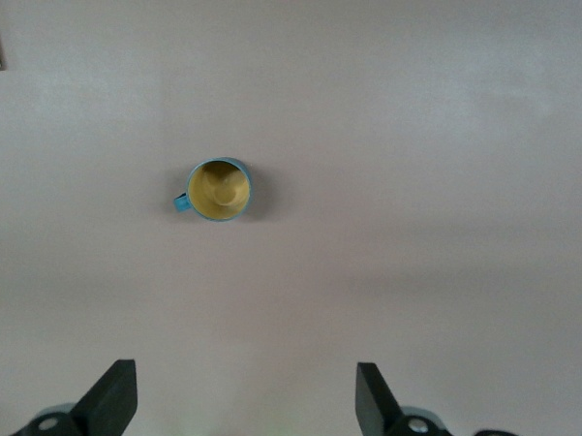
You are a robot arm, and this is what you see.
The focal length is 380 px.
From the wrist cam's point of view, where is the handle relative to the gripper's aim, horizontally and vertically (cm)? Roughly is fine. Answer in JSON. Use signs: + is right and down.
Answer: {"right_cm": -11, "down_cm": -6}
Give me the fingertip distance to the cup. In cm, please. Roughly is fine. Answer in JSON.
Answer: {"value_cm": 43}
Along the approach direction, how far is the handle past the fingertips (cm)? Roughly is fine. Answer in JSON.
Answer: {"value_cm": 34}
